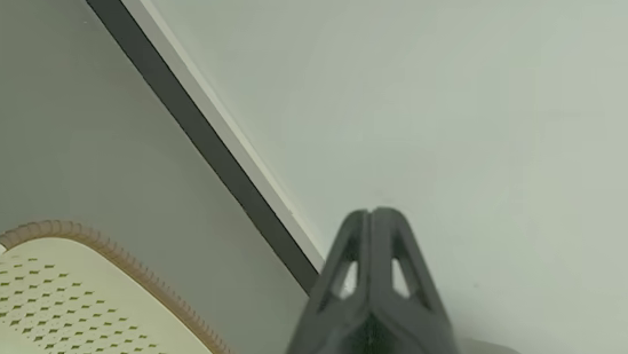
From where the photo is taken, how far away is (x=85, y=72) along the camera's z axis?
2.058 feet

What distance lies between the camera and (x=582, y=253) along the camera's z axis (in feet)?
2.281

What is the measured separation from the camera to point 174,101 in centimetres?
67.7

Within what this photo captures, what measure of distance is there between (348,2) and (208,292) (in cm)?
37.1

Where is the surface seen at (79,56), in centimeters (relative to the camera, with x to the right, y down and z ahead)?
(-25.0, -12.8, 62.9)

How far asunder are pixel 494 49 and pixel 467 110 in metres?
0.074

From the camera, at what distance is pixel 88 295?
0.425m

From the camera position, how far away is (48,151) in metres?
0.563

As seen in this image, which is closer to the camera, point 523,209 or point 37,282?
point 37,282

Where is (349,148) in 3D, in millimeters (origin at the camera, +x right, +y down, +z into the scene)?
(43, -33, 671)

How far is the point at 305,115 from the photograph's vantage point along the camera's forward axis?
656 mm

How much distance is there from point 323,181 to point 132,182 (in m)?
0.224

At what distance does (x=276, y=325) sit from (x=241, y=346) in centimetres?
7.3

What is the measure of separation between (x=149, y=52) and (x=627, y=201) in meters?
0.578

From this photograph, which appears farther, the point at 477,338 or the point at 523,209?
the point at 477,338

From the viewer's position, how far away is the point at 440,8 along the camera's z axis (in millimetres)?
551

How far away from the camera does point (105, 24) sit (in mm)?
637

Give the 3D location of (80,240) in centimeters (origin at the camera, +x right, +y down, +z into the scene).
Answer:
(-15.1, 4.2, 37.6)

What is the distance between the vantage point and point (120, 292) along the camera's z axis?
42.2 centimetres

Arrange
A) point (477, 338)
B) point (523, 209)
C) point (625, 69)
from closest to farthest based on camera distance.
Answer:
point (625, 69) → point (523, 209) → point (477, 338)

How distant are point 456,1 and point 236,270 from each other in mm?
423

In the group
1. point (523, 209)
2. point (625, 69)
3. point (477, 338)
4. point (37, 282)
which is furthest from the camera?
point (477, 338)
